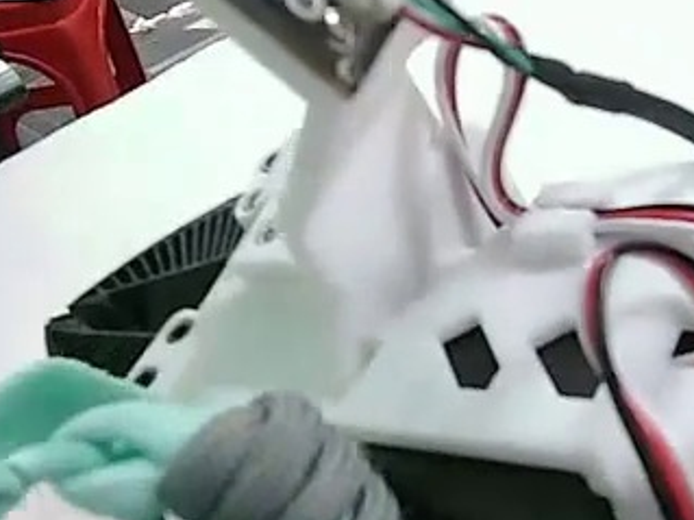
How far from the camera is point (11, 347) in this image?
1.239 feet

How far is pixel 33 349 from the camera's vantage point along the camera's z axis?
1.235ft

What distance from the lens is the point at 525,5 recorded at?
1.742ft

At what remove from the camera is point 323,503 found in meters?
0.108

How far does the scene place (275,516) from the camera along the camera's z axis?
10.7 centimetres

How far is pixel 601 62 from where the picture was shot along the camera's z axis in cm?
49.5
